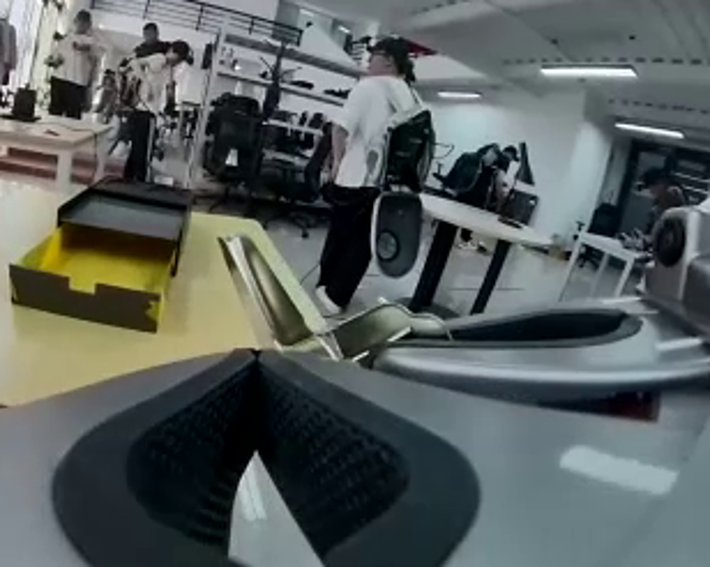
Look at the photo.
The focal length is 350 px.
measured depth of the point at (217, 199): 617.7cm
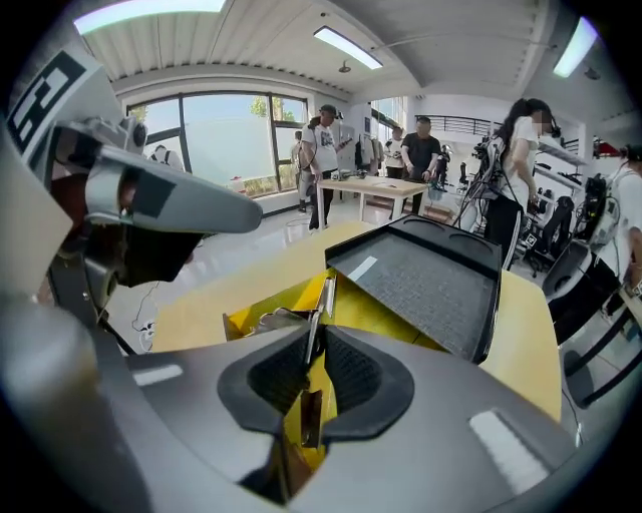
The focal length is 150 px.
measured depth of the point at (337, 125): 508.3cm
